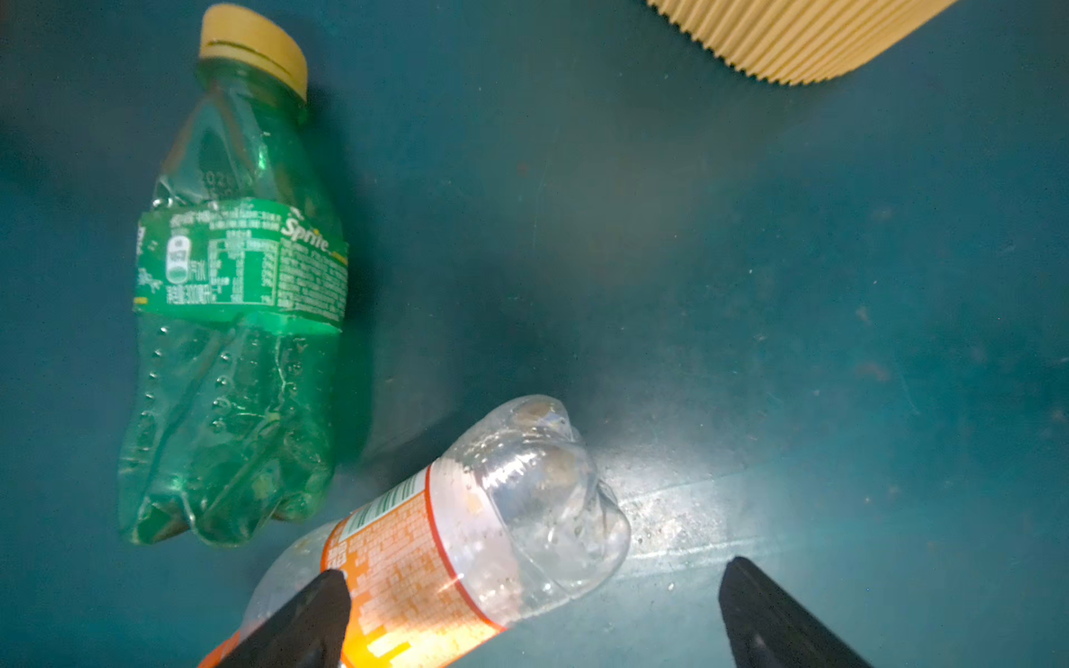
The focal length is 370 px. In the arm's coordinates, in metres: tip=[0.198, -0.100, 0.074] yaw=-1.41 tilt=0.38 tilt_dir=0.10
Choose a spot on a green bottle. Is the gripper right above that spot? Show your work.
Green bottle: pixel (243, 251)
Going straight down, the gripper lands at: (521, 557)
Gap right in the picture ≈ -0.079 m
Gap up in the picture ≈ 0.080 m
Picture right, in the arm's axes = (cos(yaw), sin(yaw)) = (cos(-1.41), sin(-1.41)) = (0.160, -0.987)
Picture up, in the arm's axes = (-sin(yaw), cos(yaw)) = (0.987, 0.160)
Move = gap right × picture right + gap up × picture up = -0.079 × (0.160, -0.987) + 0.080 × (0.987, 0.160) = (0.066, 0.091) m
New position = tip + move = (0.198, -0.100) + (0.066, 0.091) = (0.264, -0.009) m
Distance to move = √(0.066² + 0.091²) = 0.112 m
Lined up (within 0.02 m)? 0.112 ≥ 0.02, so no
